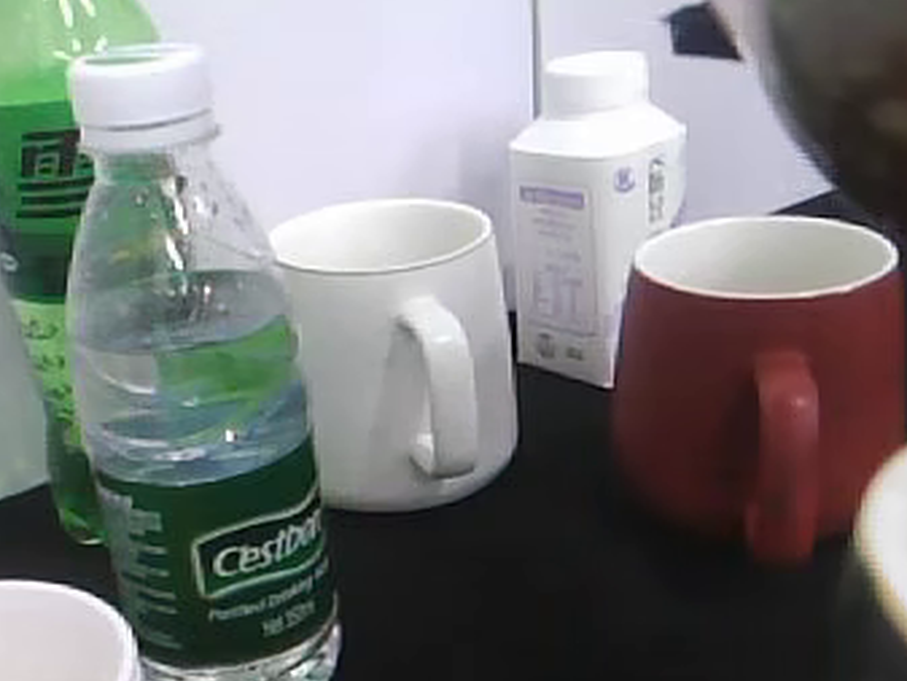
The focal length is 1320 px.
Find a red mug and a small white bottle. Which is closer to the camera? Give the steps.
Red mug: pixel (757, 359), depth ≈ 37.6 cm
Small white bottle: pixel (596, 197), depth ≈ 50.8 cm
Depths: 37.6 < 50.8
Closer to the camera: red mug
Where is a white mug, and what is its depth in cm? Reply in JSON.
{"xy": [394, 345], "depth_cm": 42.6}
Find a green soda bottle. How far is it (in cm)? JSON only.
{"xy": [30, 144], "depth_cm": 37.0}
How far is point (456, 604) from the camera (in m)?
0.393
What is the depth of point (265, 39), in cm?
49.7
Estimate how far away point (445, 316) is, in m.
0.414
